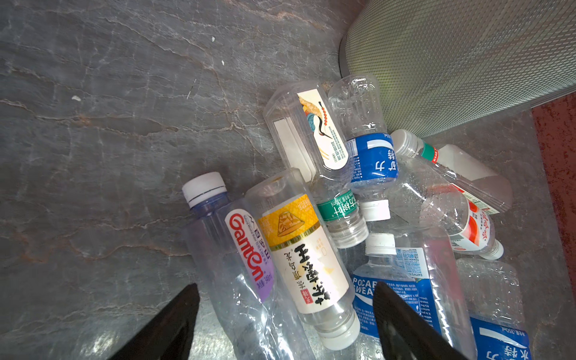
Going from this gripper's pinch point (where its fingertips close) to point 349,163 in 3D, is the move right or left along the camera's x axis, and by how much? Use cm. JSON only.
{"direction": "right", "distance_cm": 6.5}

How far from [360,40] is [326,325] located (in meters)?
0.317

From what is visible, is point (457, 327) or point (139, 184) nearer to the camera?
point (139, 184)

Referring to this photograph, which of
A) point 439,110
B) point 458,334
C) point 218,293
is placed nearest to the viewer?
point 218,293

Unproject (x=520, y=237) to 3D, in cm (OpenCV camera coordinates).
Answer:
(50.1, 11.7, 43.2)

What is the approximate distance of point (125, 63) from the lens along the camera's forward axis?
0.633 feet

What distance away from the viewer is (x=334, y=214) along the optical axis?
204 mm

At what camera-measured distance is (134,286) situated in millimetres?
161

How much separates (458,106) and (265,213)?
255 millimetres

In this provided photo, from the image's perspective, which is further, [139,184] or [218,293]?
[139,184]

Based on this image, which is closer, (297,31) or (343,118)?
(343,118)

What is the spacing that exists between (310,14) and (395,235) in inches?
12.71

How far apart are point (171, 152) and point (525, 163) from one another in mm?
797

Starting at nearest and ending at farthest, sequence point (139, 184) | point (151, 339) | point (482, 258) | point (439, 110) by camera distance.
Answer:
point (151, 339) → point (139, 184) → point (439, 110) → point (482, 258)

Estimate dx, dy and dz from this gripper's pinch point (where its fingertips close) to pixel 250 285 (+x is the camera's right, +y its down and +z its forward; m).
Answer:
(-0.025, 0.021, 0.053)

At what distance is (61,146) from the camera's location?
161 mm

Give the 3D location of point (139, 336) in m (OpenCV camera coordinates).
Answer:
(-0.047, 0.047, 0.065)

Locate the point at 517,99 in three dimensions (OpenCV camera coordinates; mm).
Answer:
(250, -80, 218)

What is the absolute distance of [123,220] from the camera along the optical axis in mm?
167

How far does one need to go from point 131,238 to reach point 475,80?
353mm

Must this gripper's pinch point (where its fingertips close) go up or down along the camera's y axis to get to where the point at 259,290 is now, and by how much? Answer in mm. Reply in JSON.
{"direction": "down", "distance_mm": 25}

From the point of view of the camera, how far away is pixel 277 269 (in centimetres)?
17.8

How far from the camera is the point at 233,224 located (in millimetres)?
150

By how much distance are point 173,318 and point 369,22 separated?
33.5 centimetres

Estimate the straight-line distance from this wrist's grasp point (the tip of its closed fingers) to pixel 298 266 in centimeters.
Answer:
7.5

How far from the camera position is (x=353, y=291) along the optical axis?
0.594 ft

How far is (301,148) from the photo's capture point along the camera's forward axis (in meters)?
0.195
